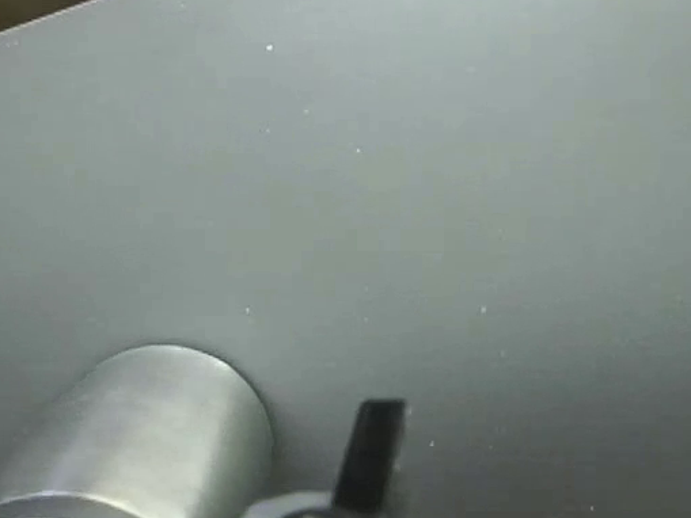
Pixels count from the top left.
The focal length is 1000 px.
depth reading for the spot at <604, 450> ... 47.4 cm
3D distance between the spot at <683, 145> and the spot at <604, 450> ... 15.4 cm
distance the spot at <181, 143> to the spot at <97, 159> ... 3.6 cm
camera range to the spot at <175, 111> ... 45.9 cm
